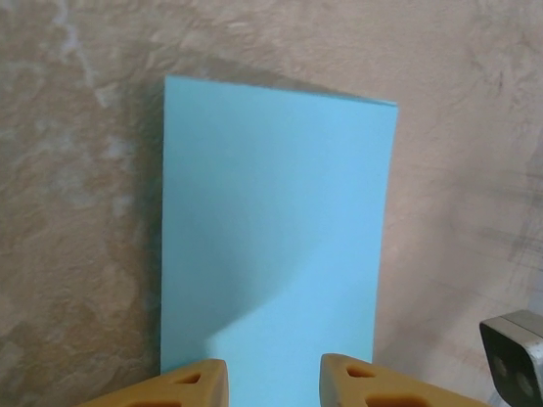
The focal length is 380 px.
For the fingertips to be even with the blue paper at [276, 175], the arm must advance thirteen millimetres.
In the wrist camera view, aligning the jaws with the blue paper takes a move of one millimetre to the right and forty-six millimetres up.
